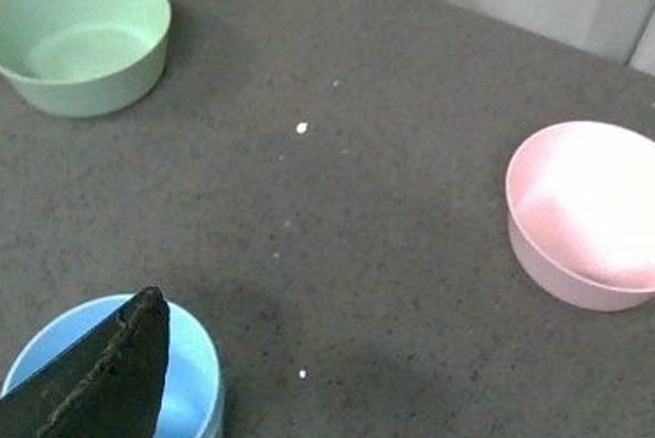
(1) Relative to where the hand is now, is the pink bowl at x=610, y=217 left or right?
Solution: Right.
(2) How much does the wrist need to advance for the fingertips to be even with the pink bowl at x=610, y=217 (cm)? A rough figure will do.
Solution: 29 centimeters.
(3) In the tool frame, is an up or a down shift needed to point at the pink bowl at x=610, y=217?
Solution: Down.
